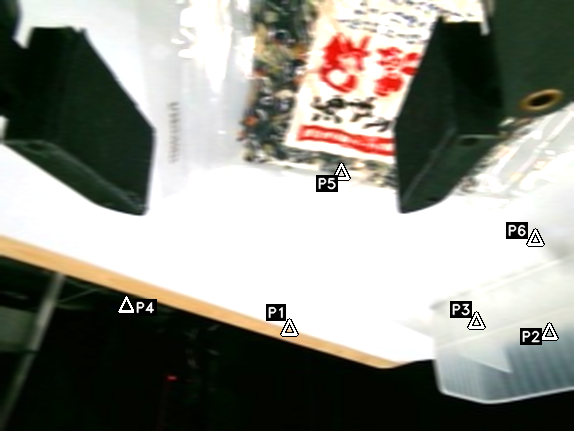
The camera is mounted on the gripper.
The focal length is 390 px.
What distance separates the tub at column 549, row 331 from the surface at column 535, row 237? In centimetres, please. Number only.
19.6
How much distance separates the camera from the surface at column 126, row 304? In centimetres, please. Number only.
182.9
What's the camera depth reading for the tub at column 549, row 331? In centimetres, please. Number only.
46.0
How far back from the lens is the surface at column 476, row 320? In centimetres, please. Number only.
40.5
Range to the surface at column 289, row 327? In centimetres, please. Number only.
50.3
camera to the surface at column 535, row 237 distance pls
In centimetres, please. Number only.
34.1
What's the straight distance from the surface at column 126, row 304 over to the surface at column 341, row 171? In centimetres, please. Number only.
181.2
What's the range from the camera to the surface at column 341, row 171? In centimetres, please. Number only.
24.9
